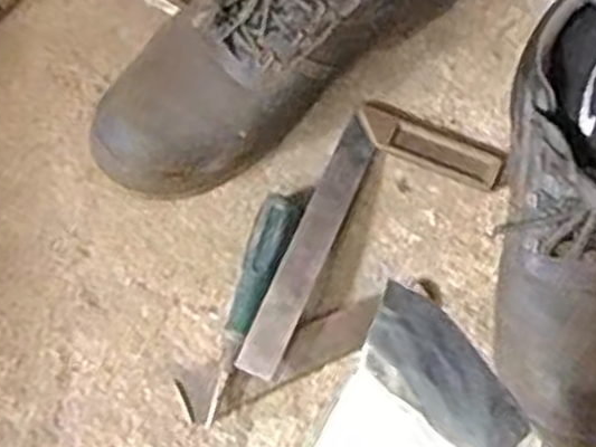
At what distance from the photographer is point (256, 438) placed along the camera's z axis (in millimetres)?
581

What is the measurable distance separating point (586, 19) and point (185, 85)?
25.8 cm

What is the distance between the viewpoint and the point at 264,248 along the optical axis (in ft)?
1.940

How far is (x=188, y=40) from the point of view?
58.6cm

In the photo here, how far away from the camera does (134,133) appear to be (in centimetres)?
58.0

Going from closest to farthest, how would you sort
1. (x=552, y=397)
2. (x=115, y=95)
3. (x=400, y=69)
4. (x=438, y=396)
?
(x=438, y=396)
(x=552, y=397)
(x=115, y=95)
(x=400, y=69)

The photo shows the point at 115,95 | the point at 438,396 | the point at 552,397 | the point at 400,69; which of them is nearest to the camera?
the point at 438,396

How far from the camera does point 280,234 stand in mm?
595

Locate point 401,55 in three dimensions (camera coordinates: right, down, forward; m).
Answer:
(0.079, -0.127, 0.658)

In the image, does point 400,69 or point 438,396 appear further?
point 400,69

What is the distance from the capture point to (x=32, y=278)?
617 millimetres

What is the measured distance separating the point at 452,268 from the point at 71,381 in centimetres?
26.9

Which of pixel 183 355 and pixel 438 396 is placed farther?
pixel 183 355

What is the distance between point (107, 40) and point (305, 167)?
0.179m

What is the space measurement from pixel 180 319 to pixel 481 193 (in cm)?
22.9

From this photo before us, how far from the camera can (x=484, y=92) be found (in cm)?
64.7

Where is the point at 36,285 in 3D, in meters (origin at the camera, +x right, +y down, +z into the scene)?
(-0.179, 0.043, 0.616)

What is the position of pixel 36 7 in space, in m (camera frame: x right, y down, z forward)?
(-0.199, -0.165, 0.683)

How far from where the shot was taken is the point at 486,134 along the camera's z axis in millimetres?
635

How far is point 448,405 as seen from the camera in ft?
1.381

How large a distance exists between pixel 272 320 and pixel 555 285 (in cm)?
18.2

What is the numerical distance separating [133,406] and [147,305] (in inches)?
2.68
